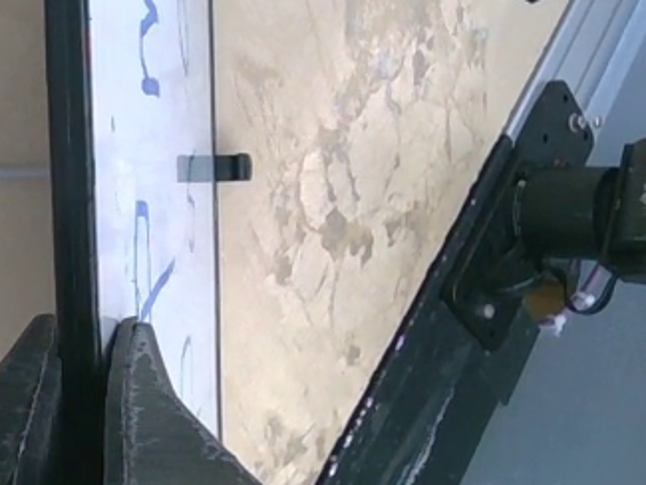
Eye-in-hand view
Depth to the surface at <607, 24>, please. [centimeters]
72
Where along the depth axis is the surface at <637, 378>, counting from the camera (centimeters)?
78
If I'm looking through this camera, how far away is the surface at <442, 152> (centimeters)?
58
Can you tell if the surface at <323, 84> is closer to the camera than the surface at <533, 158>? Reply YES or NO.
YES
